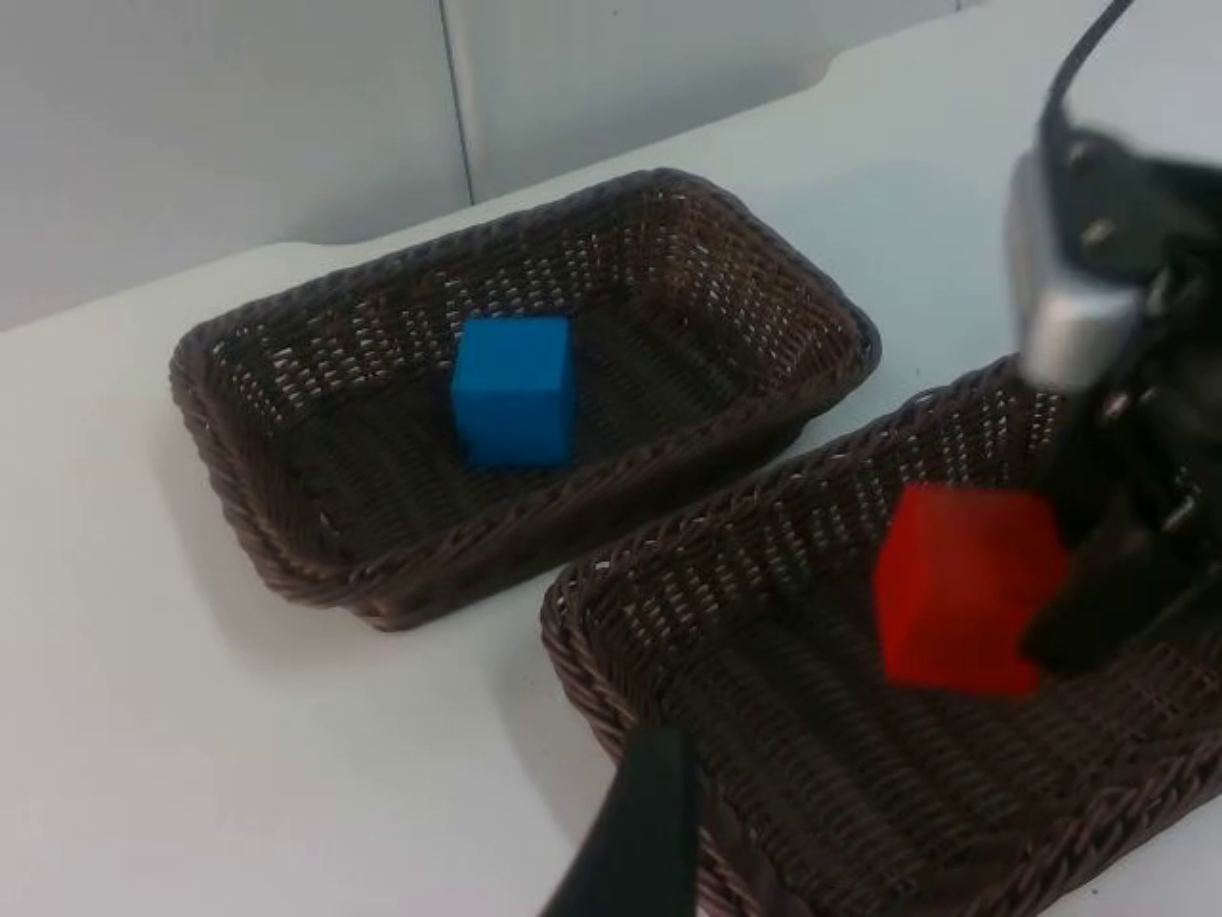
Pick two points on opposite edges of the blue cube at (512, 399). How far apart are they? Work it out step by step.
Actual span ≈ 6.9 cm
Edges: (512, 319), (512, 467)
Span in pixels = 467 − 319 = 148 px
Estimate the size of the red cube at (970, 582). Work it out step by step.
Actual span ≈ 6.8 cm
Edges: (962, 690), (978, 490)
Span in pixels = √((978 − 962)² + (690 − 490)²) = 201 px
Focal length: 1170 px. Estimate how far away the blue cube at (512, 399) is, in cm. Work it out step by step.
Depth = focal length × actual span / span in pixels = 1170 × 6.9 / 148 = 54.5 cm
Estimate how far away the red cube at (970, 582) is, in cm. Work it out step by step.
Depth = focal length × actual span / span in pixels = 1170 × 6.8 / 201 = 39.6 cm
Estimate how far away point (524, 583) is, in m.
0.53
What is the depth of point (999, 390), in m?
0.52
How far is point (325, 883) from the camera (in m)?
0.44
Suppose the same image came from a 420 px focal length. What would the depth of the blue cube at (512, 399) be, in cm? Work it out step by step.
Depth = focal length × actual span / span in pixels = 420 × 6.9 / 148 = 19.6 cm
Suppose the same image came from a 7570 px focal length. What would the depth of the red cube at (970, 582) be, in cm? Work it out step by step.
Depth = focal length × actual span / span in pixels = 7570 × 6.8 / 201 = 256.1 cm
